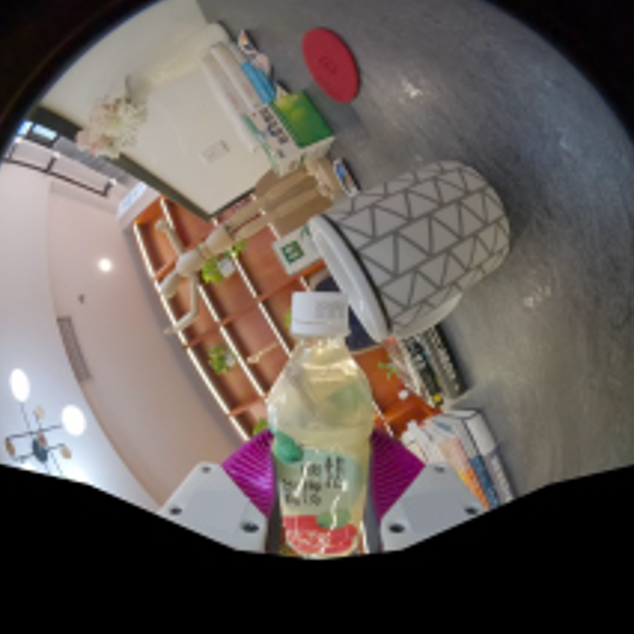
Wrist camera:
Pixel <275, 343> farther than pixel <418, 191> by? Round it. Don't use digits.
=> Two hundred thirty-three centimetres.
So which is further, pixel <114, 334> or pixel <180, 328>?
=> Pixel <114, 334>.
Distance of pixel <391, 403> from the lens? Round it. Don't use digits.
=> Two hundred fifty-five centimetres.
How far away does pixel <135, 433> sit from the point where this was shot? Round it. Don't use digits.
=> One hundred forty-six centimetres.
Distance from pixel <275, 343> to pixel <391, 403>? Round it. Don't use digits.
=> One hundred thirty-five centimetres.
camera to pixel <209, 346> distance pls
Round it. Don't use digits.
=> Two hundred forty-eight centimetres.
Quick check: how far is pixel <209, 346> from pixel <135, 433>? Round it. Don't use digits.
=> One hundred twenty-one centimetres.
